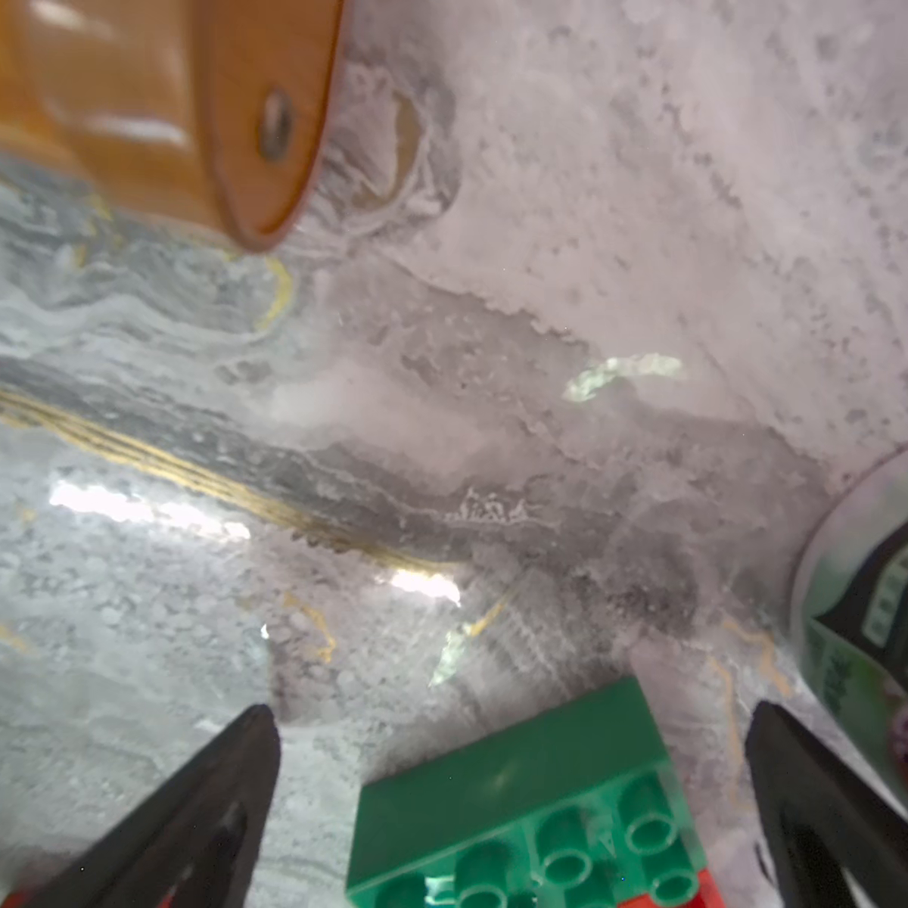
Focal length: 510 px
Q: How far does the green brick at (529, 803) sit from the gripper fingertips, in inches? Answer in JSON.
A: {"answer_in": 0.5}
